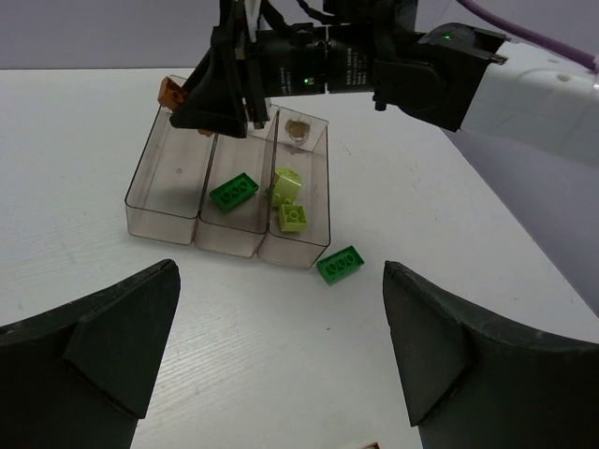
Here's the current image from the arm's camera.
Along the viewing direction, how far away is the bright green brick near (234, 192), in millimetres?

Depth: 503 mm.

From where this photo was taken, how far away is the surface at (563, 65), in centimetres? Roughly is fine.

Around 25 cm.

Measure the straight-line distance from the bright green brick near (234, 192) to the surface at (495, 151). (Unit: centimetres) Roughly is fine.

That's roughly 58 cm.

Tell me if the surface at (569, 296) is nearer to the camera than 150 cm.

yes

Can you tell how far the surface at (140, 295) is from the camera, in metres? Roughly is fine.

0.11 m or so.

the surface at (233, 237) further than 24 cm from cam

yes

